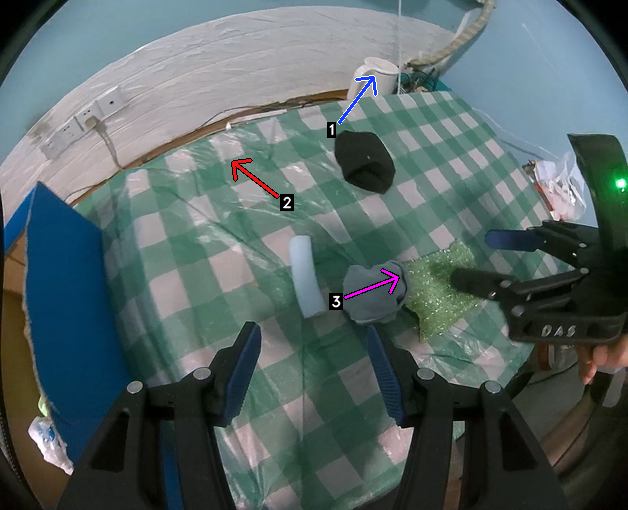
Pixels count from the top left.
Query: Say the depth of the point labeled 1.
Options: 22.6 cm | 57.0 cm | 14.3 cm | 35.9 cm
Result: 57.0 cm
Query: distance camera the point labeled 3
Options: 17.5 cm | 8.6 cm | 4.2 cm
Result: 17.5 cm
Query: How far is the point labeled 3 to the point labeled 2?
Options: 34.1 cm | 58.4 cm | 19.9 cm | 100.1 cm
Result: 19.9 cm
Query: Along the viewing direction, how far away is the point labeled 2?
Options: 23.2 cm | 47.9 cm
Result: 23.2 cm
